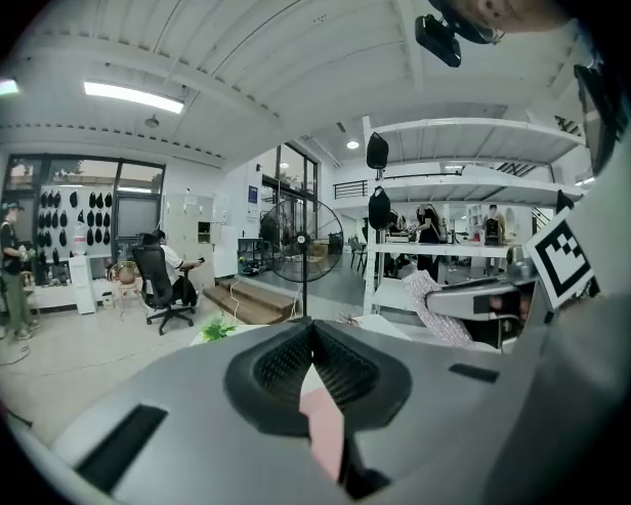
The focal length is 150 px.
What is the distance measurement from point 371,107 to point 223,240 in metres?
3.222

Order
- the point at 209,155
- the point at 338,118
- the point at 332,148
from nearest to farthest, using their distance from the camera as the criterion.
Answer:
1. the point at 338,118
2. the point at 209,155
3. the point at 332,148

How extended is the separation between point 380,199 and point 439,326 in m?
0.886

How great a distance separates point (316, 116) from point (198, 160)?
2436 millimetres

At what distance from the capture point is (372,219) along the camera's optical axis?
3.068ft

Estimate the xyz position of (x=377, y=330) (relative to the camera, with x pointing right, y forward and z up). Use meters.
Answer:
(0.222, 0.503, -0.279)

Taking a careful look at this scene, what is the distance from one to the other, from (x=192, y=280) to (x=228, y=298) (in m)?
0.835

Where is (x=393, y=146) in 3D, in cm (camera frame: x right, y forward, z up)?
(68.1, 108.5, 89.9)

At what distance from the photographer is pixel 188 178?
2.265 meters

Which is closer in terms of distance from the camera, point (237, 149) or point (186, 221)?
point (186, 221)

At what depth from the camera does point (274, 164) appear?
14.289 feet

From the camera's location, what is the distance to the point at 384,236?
1.466 metres

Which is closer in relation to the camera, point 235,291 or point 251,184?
point 235,291

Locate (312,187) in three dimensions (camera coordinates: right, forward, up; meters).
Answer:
(-0.101, 6.325, 2.785)

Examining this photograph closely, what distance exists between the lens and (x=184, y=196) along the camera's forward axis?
6.764 ft

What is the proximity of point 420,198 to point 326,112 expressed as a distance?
1.595 m

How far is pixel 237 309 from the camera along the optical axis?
1.879m

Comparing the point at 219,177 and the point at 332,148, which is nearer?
the point at 219,177

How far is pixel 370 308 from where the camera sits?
1015mm

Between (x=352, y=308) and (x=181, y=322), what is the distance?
217.1cm

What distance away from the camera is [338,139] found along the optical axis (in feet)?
17.081

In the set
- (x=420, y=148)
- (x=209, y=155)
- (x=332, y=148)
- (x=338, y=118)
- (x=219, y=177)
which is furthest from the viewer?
(x=332, y=148)

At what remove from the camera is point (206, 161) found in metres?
2.455
